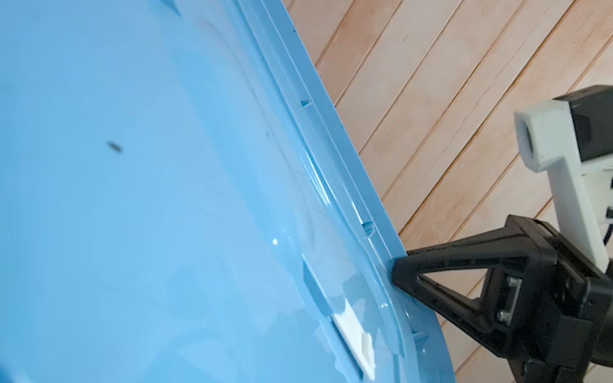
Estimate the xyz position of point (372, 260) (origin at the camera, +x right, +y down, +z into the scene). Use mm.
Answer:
(38, 37, 239)

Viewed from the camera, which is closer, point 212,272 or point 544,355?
point 212,272

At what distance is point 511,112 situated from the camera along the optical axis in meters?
0.60

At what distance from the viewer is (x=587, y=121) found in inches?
8.22

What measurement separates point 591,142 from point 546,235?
6.1 centimetres

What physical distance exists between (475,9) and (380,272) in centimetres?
48.0

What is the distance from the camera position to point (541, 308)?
0.22m

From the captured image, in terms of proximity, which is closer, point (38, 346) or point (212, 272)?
point (38, 346)

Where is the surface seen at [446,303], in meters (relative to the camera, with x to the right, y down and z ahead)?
(0.084, 0.063, 0.249)

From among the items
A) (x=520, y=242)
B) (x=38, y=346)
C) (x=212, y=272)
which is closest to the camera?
(x=38, y=346)

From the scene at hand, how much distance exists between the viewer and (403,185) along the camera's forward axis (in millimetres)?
650

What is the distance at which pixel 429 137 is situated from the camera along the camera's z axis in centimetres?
63.0

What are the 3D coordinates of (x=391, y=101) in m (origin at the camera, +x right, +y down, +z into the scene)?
(0.125, -0.120, 0.635)

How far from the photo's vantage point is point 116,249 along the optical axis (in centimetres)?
5.9

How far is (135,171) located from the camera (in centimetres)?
6.9

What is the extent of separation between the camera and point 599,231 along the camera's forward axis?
0.22 m

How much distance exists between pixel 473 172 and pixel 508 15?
0.659 ft

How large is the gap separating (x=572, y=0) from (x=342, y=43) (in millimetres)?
309

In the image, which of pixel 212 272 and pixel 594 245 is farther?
pixel 594 245

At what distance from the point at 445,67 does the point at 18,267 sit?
0.63 meters

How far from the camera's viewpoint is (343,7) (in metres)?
0.63

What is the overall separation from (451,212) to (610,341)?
424 millimetres

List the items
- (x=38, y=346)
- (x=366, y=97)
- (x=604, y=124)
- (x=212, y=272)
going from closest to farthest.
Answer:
(x=38, y=346), (x=212, y=272), (x=604, y=124), (x=366, y=97)
